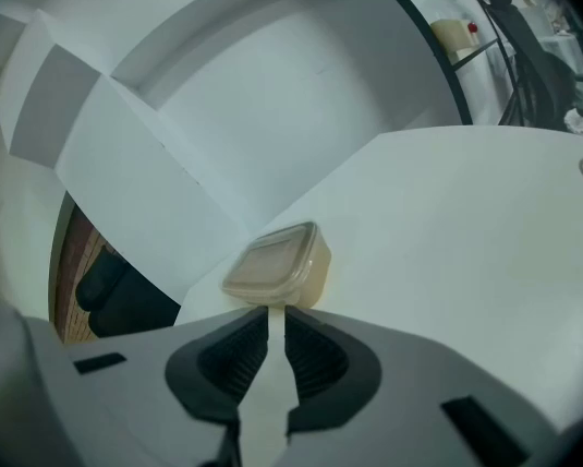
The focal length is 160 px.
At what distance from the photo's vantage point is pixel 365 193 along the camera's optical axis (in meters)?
0.273

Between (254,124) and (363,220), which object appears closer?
(363,220)

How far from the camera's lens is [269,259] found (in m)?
0.212

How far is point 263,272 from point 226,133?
1.751ft

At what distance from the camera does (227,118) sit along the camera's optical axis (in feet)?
1.558

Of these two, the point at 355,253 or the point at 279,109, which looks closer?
the point at 355,253

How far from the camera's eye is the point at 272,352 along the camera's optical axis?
0.159 metres

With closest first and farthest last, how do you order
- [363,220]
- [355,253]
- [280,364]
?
[280,364], [355,253], [363,220]

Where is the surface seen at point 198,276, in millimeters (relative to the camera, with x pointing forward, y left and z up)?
(485, 304, -145)

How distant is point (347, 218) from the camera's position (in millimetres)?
257

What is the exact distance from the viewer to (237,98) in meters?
0.454

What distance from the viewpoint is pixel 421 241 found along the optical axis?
0.148 meters

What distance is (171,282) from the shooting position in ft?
1.554

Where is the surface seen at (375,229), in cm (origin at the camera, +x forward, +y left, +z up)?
(20.3, -10.9, 0.5)

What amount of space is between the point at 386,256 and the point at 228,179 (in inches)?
22.13

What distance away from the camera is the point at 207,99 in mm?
431

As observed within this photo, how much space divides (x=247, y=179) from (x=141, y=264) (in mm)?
492

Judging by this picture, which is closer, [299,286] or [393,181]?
[299,286]

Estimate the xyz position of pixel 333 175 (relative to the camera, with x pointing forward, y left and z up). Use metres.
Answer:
(0.426, -0.117, 0.157)

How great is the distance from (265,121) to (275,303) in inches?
22.95

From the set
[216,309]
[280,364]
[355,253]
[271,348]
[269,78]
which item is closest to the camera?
[280,364]

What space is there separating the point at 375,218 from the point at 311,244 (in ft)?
0.343

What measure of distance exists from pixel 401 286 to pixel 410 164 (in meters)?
0.229
